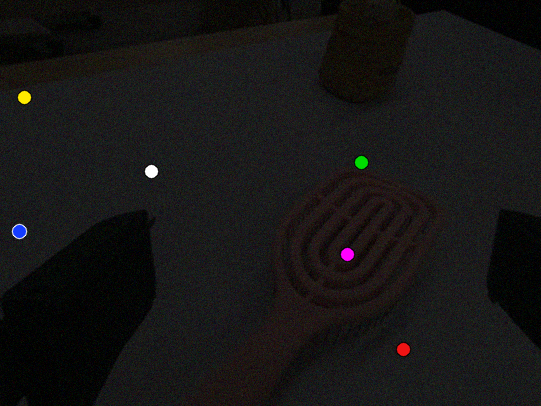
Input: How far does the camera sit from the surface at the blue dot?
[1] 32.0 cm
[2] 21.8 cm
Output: 2
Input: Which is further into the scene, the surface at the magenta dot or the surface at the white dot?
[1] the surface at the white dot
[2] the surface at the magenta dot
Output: 1
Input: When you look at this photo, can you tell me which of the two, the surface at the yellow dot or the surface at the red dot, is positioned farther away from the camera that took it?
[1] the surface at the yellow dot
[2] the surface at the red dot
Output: 1
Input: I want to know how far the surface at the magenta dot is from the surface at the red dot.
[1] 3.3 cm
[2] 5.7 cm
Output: 2
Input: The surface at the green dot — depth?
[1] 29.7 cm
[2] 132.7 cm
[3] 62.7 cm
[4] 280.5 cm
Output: 1
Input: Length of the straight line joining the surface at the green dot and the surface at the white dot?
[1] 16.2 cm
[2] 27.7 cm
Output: 1
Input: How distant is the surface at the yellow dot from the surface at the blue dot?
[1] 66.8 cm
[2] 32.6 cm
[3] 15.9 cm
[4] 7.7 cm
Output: 3
